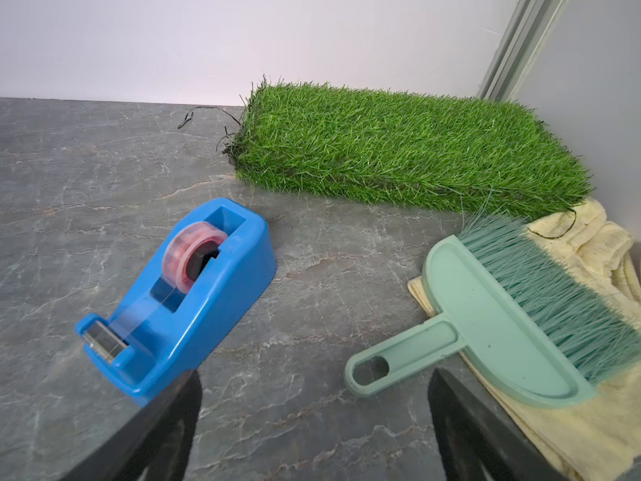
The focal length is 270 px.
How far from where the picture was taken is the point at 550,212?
0.266 meters

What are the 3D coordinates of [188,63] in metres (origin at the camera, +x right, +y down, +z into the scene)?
(-0.187, -0.232, 0.369)

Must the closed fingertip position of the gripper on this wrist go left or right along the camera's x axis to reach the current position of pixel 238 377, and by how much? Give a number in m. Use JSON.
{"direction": "left", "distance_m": 0.048}

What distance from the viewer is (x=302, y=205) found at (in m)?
0.264

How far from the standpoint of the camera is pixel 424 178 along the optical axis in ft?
0.814

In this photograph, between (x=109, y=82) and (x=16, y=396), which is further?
(x=109, y=82)

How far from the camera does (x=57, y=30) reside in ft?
1.098

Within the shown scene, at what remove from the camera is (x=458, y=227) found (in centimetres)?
26.1

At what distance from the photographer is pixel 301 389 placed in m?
0.164

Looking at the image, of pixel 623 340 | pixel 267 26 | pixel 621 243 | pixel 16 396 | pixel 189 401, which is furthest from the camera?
pixel 267 26

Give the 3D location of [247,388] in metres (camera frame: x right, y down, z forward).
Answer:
(-0.044, 0.082, 0.162)

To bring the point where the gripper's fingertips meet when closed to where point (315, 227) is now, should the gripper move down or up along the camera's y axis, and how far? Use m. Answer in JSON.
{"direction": "up", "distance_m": 0.060}

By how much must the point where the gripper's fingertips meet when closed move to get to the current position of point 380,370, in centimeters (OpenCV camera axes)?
(4.0, 2.8, 7.8)

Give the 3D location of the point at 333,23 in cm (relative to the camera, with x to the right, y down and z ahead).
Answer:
(1.7, -26.4, 34.7)

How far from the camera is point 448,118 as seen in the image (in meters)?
0.309

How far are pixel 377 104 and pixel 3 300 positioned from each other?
0.366 meters

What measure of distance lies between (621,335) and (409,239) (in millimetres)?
146

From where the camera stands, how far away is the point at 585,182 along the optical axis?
10.33 inches

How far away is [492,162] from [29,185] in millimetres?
452

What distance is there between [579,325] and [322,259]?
18.1cm

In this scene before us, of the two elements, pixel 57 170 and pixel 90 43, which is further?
pixel 90 43

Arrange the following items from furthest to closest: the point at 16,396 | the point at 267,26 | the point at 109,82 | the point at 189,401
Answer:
the point at 109,82, the point at 267,26, the point at 16,396, the point at 189,401

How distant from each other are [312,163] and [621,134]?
304 millimetres

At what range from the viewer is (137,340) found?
0.477 feet

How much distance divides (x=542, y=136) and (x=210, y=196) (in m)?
0.358

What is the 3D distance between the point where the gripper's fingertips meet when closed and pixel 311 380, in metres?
0.078
